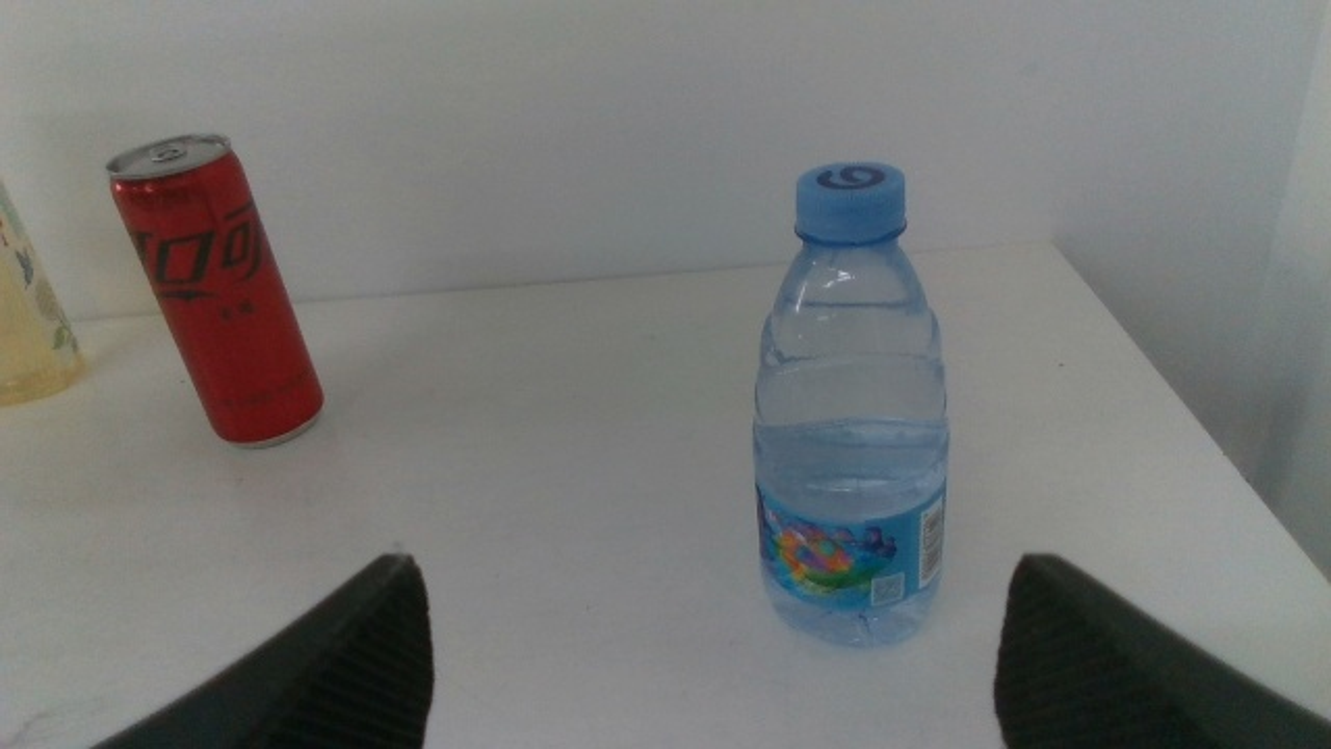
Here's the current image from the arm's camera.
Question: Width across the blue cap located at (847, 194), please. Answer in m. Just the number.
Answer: 0.028

